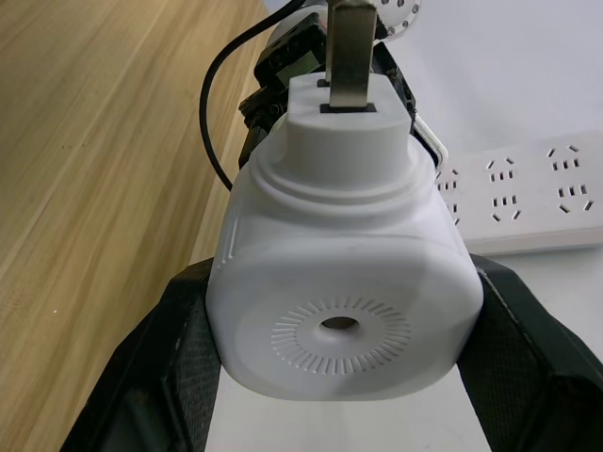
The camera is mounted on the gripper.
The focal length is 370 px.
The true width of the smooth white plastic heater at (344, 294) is 1.9 inches.
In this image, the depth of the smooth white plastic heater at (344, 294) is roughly 2.8 inches.
